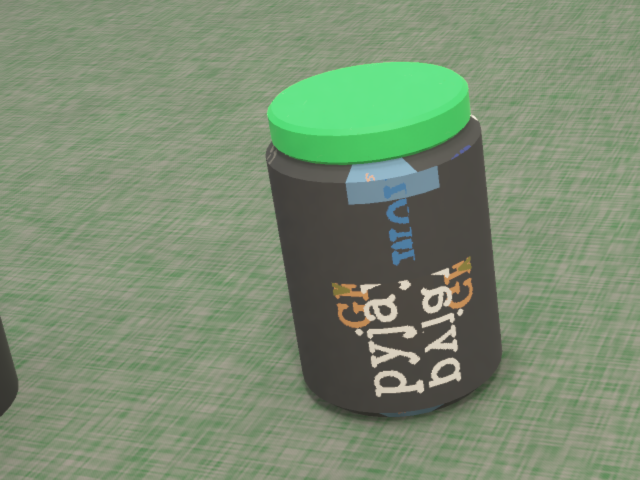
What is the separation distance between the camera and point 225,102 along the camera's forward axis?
963 millimetres

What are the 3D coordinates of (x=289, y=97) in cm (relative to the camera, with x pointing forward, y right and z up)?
(53.9, -1.3, 5.9)

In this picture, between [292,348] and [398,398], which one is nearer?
[398,398]

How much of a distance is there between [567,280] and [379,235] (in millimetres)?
165

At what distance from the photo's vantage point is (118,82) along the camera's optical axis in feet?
3.439

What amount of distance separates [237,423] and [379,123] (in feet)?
0.500

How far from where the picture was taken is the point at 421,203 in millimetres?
504

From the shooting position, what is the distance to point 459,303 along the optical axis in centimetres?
52.9

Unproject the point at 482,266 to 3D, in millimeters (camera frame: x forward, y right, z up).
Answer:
(537, 67, -11)

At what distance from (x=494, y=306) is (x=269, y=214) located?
0.779 ft

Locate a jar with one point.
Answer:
[385,236]

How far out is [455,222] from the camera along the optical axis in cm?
51.6

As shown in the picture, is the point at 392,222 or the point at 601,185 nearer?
the point at 392,222

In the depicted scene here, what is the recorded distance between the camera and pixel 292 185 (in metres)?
0.514

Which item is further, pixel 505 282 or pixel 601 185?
pixel 601 185

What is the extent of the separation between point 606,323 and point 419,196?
141 millimetres

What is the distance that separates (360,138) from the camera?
0.494 metres

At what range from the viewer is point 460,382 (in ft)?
1.780
